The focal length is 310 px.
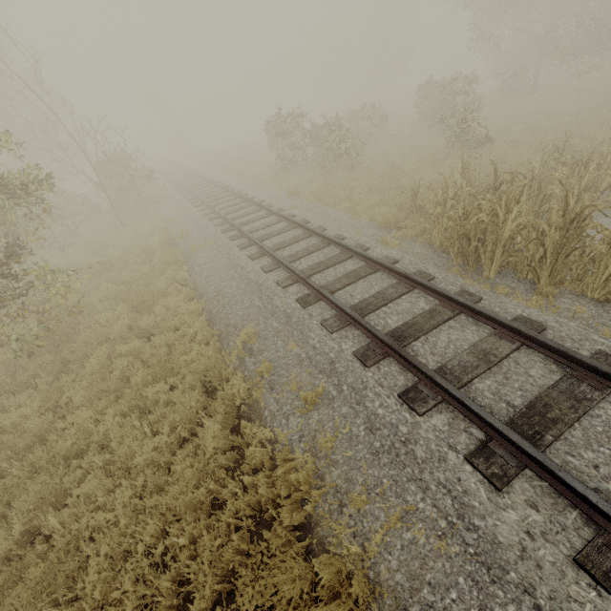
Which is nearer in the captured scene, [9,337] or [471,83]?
[9,337]

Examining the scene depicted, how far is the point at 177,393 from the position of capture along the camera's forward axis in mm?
5449

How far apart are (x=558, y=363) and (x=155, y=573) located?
18.3ft

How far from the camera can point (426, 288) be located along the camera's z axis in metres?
5.75

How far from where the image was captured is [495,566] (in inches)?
106

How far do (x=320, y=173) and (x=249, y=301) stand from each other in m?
11.6

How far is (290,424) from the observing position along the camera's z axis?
4.33 m

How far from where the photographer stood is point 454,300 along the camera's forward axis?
5.18m

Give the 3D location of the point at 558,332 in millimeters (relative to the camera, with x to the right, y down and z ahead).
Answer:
(3678, 395, 4434)

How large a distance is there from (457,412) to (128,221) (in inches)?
722

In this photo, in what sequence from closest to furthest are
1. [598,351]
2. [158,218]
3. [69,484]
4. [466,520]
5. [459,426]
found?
[466,520] → [459,426] → [598,351] → [69,484] → [158,218]

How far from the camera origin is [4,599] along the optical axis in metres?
3.55

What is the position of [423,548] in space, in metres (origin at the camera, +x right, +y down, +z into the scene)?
(1.12, 2.31, 2.91)

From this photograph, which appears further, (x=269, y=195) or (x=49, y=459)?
(x=269, y=195)

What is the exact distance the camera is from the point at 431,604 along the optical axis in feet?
8.55

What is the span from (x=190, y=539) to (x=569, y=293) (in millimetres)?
6883

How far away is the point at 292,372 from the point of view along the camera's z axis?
508 cm

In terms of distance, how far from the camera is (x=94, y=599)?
3.44m

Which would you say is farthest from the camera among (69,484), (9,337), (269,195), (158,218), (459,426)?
(158,218)

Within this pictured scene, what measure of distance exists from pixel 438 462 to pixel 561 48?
27.4 metres

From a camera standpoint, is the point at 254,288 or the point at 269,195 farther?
the point at 269,195
